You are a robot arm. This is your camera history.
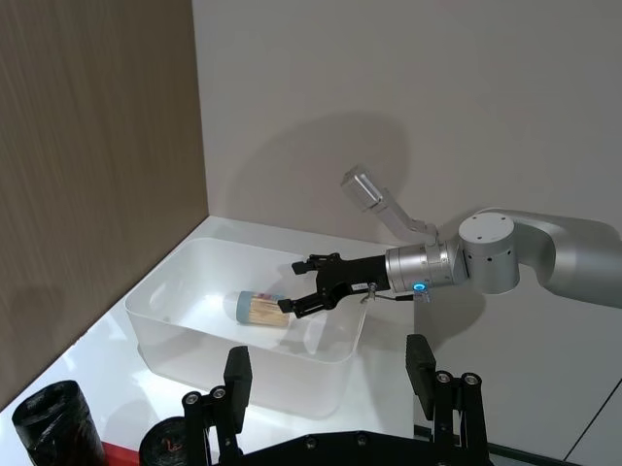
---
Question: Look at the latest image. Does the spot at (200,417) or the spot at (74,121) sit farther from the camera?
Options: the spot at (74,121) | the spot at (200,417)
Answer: the spot at (74,121)

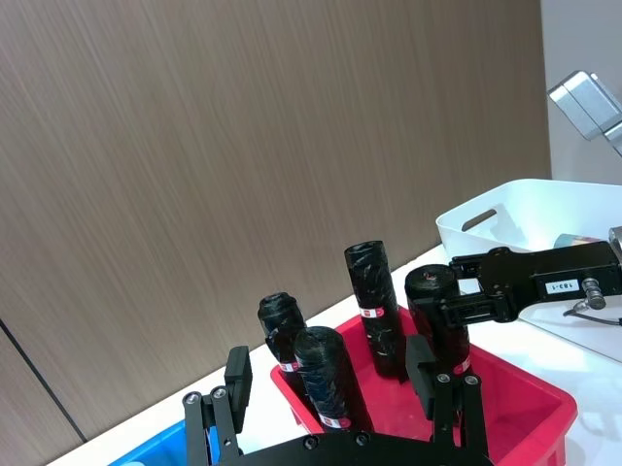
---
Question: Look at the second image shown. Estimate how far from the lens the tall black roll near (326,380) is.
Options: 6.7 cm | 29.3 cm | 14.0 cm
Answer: 29.3 cm

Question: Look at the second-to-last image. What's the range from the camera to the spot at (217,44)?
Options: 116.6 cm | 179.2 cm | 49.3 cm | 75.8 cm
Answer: 75.8 cm

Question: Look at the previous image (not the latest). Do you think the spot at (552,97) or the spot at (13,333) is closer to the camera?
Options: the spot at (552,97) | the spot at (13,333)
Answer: the spot at (13,333)

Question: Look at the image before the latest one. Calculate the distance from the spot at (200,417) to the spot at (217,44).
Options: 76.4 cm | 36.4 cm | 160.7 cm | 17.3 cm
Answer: 76.4 cm

